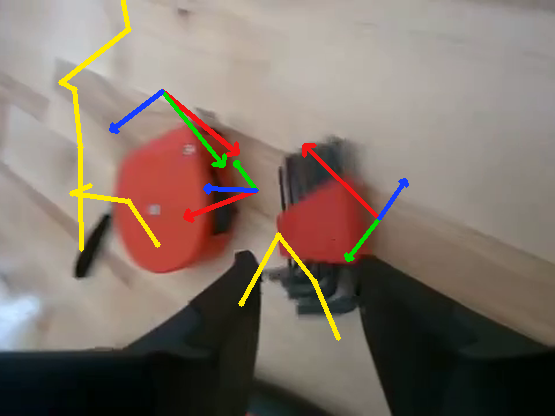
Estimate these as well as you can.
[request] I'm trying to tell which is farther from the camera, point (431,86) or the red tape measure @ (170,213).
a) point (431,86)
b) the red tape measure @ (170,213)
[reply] b) the red tape measure @ (170,213)
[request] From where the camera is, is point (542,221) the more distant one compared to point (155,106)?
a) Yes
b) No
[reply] b) No
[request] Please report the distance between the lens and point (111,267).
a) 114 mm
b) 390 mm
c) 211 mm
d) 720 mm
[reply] c) 211 mm
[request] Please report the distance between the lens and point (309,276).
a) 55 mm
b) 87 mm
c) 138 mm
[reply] c) 138 mm
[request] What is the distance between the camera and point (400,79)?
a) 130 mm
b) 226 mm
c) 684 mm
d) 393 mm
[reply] a) 130 mm
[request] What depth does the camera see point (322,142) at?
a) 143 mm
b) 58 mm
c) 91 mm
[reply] a) 143 mm
